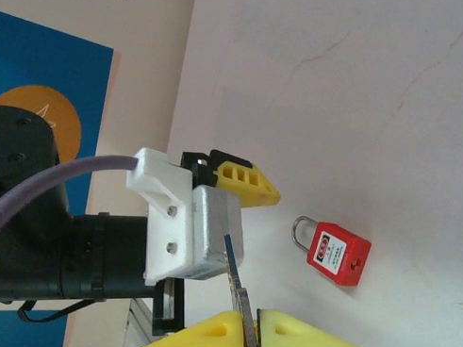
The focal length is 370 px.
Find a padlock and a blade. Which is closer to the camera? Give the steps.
Padlock: pixel (338, 254), depth ≈ 29.2 cm
Blade: pixel (248, 327), depth ≈ 8.0 cm
Comparison: 8.0 < 29.2
Answer: blade
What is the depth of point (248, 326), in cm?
8.1
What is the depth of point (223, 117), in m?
0.554
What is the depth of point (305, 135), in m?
0.382
